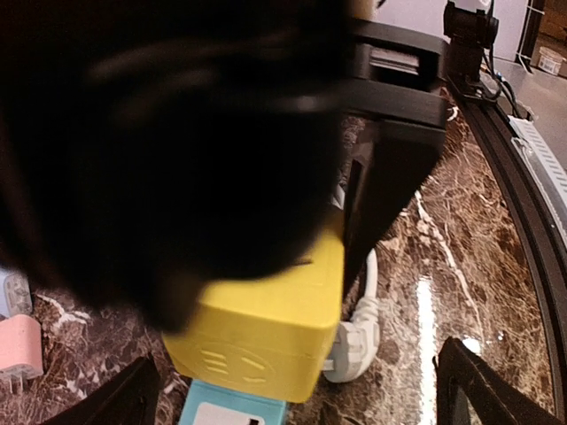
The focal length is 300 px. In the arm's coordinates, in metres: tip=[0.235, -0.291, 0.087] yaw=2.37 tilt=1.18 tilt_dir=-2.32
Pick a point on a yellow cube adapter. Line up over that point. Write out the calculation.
Yellow cube adapter: at (259, 338)
Spot straight below the gripper: (283, 375)
Offset right in the image ≈ -0.006 m
Offset up in the image ≈ 0.006 m
Image right, in the arm's axes = (cos(yaw), sin(yaw)) = (cos(2.37), sin(2.37)) = (-0.717, 0.697)
Image up, in the arm's axes = (-sin(yaw), cos(yaw)) = (-0.697, -0.717)
Move = offset right * image right + offset up * image up = -0.006 * (-0.717, 0.697) + 0.006 * (-0.697, -0.717) = (0.000, -0.008) m
New position = tip + move = (0.235, -0.291) + (0.000, -0.008) = (0.235, -0.299) m
Distance to move = sqrt(0.000^2 + (-0.008)^2) = 0.008 m
Already lined up (within 0.02 m)? 0.008 < 0.02, so yes
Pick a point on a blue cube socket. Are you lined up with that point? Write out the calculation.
Blue cube socket: at (211, 405)
Spot straight below the gripper: (283, 375)
Offset right in the image ≈ -0.037 m
Offset up in the image ≈ -0.007 m
Image right, in the arm's axes = (cos(yaw), sin(yaw)) = (cos(2.37), sin(2.37)) = (-0.717, 0.697)
Image up, in the arm's axes = (-sin(yaw), cos(yaw)) = (-0.697, -0.717)
Move = offset right * image right + offset up * image up = -0.037 * (-0.717, 0.697) + (-0.007) * (-0.697, -0.717) = (0.031, -0.021) m
New position = tip + move = (0.235, -0.291) + (0.031, -0.021) = (0.266, -0.312) m
Distance to move = sqrt(0.031^2 + (-0.021)^2) = 0.037 m
Lined up (within 0.02 m)? 0.037 >= 0.02, so no
